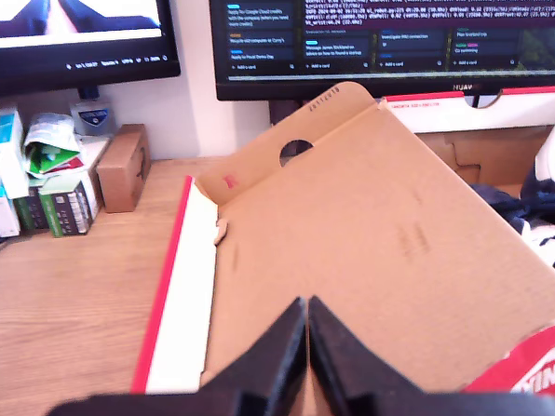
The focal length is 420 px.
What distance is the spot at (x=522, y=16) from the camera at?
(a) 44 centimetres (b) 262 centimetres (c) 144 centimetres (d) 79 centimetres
a
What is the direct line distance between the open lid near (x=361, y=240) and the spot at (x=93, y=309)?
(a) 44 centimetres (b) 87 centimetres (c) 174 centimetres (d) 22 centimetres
d
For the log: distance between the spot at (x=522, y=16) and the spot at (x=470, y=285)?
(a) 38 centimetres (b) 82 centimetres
a
